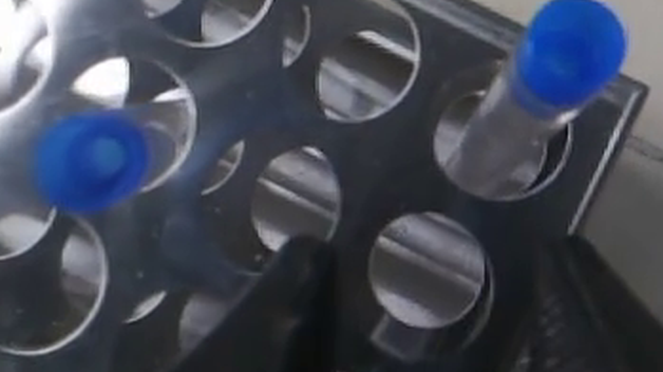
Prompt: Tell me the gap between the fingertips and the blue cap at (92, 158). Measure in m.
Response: 0.046m

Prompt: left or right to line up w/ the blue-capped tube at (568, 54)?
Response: right

